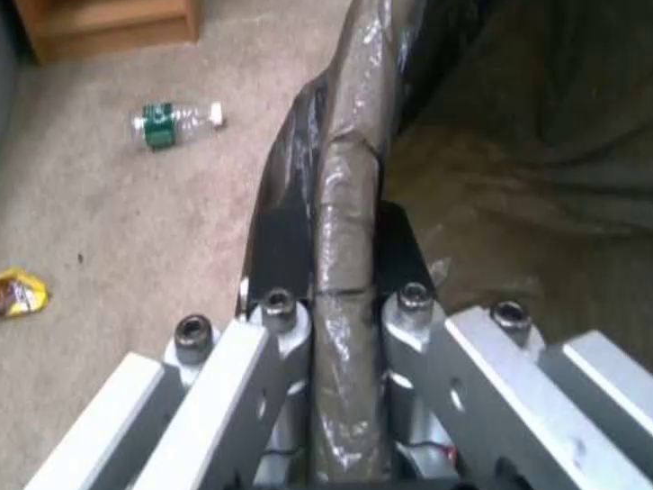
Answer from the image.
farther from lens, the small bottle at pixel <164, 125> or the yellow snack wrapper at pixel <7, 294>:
small bottle
